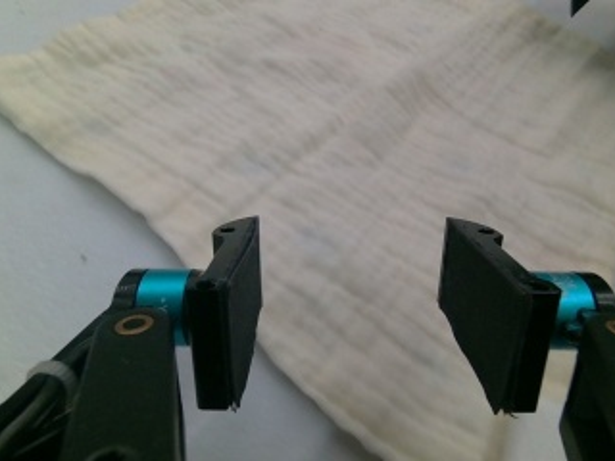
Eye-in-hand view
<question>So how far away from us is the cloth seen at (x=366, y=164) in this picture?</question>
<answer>0.197 meters or so.</answer>
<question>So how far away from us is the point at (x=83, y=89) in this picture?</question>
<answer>0.212 meters or so.</answer>
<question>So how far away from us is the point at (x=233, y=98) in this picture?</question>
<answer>0.217 meters or so.</answer>
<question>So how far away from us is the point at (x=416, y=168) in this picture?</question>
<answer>0.198 meters or so.</answer>
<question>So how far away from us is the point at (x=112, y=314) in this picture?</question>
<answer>0.071 meters or so.</answer>
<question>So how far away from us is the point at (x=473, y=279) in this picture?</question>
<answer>0.088 meters or so.</answer>
